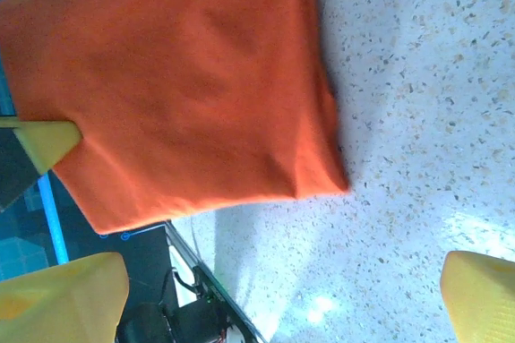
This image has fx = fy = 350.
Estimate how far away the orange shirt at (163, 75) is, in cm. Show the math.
True size ≈ 20.9 cm
Edge pixels: (13, 100), (320, 49)
Apparent size = √((320 - 13)² + (100 - 49)²) = 311 px
Distance from the camera = focal length × true size / apparent size = 350 × 20.9 / 311 = 23.5 cm
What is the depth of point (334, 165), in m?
0.229
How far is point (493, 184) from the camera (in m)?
0.149
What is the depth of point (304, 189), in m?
0.253
